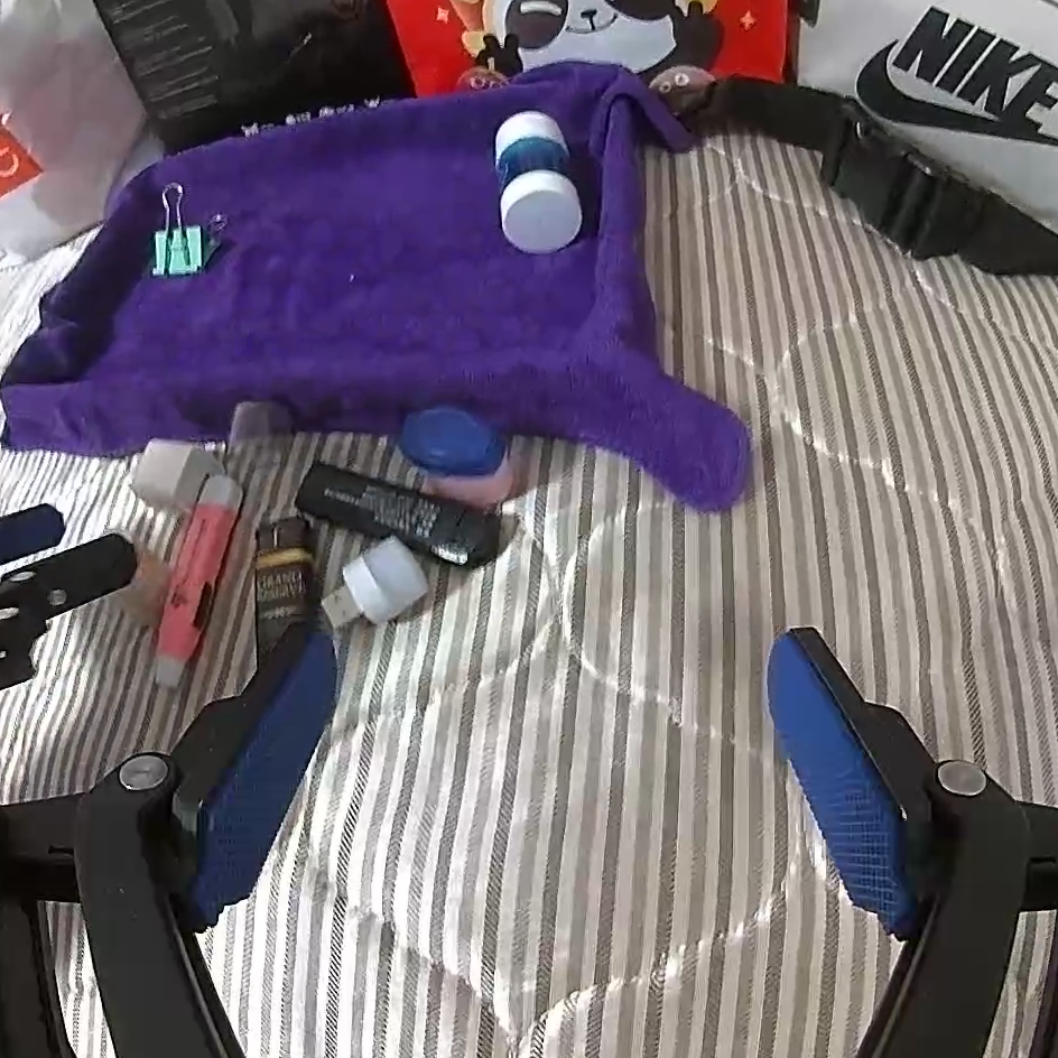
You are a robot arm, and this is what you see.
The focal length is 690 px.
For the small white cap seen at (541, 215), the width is 3.5 centimetres.
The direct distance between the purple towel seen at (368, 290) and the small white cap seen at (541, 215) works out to 9.1 centimetres.
